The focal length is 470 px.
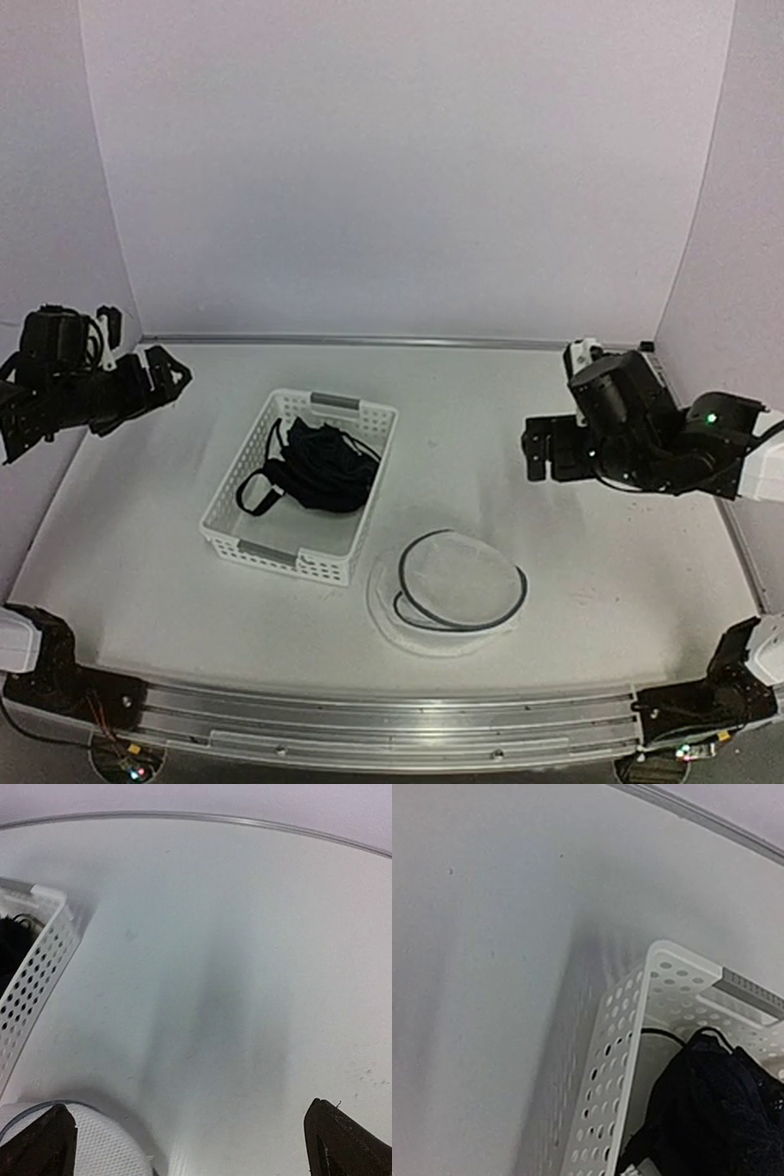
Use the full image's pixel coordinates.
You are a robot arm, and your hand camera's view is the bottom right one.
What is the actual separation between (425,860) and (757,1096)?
0.30m

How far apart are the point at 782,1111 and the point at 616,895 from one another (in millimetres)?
237

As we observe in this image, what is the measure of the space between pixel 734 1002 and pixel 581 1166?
0.17m

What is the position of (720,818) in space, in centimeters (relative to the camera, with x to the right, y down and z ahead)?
(17.5, -21.3, 57.9)

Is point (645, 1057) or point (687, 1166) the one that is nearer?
point (687, 1166)

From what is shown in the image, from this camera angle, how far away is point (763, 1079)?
0.32 metres

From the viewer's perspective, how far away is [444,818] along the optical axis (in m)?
0.37

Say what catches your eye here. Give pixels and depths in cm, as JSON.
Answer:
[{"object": "bra", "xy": [727, 1132], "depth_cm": 25.9}]

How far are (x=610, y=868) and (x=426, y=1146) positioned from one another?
292 millimetres

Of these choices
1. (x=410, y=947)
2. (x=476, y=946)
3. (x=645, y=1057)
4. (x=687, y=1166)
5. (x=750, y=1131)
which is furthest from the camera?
(x=645, y=1057)

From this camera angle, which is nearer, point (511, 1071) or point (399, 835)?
point (511, 1071)

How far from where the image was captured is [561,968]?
370 millimetres

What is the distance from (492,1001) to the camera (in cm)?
33.3

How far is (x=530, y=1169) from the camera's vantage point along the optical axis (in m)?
0.30

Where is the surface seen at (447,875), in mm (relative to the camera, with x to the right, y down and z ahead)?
(-111, -82, 353)

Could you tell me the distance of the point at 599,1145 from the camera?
0.27 meters

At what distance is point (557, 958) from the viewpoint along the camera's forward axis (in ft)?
1.22

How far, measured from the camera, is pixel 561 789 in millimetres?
447
